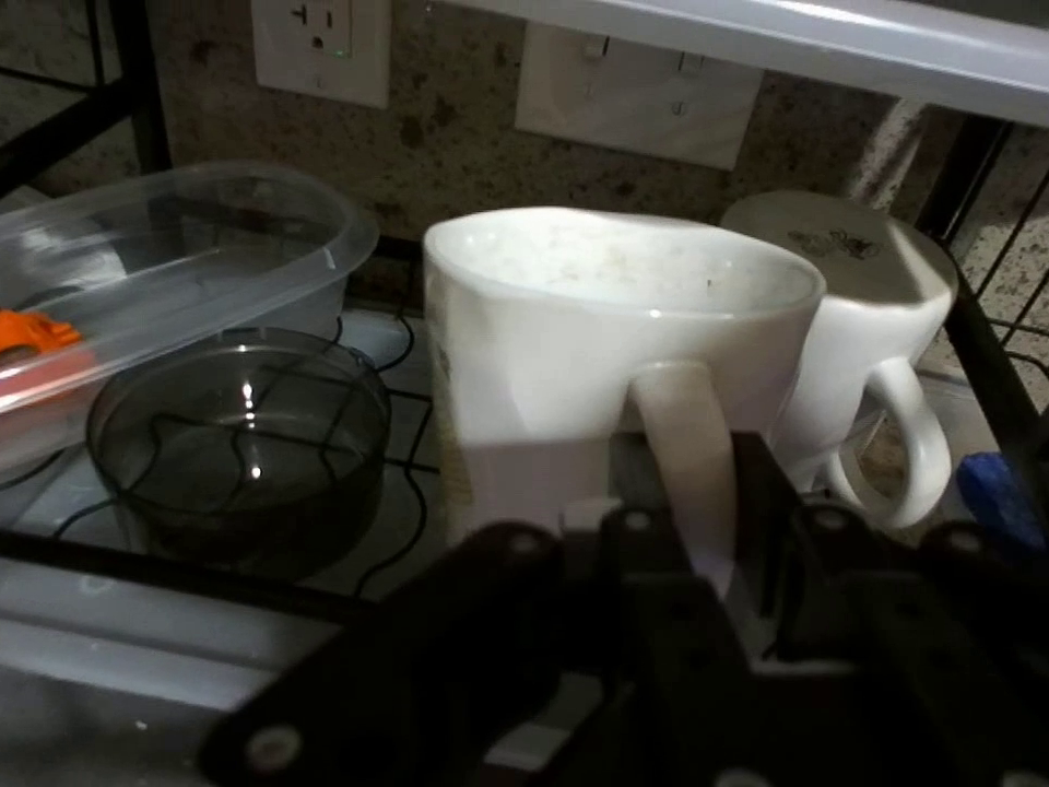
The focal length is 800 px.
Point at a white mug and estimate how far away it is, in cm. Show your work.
Position in the image: (884, 266)
Endpoints: (827, 197), (900, 527)
Size in the image = sqrt((900 - 827)^2 + (527 - 197)^2) = 338 px
True size: about 14.6 cm
Distance from the camera = focal length * true size / size in the image = 800 * 14.6 / 338 = 34.6 cm
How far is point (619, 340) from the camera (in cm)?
16.2
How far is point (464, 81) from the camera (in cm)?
39.8
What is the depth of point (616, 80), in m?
0.386
